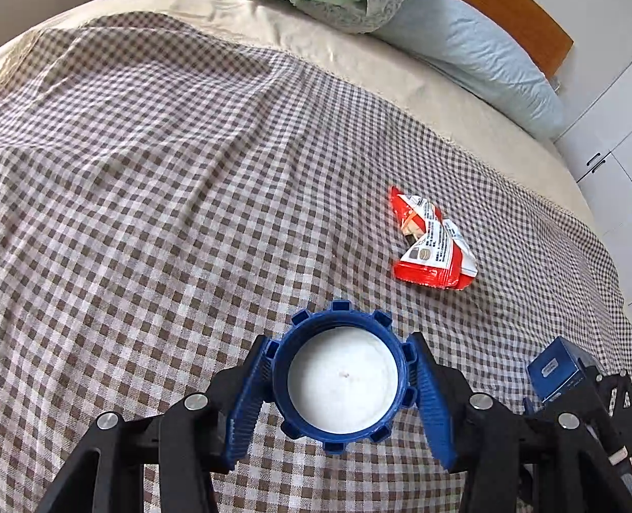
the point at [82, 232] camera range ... 0.179 m
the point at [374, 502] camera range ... 0.156 m
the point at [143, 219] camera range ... 0.204 m
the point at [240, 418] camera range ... 0.074 m
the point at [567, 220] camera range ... 0.586 m
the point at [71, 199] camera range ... 0.187 m
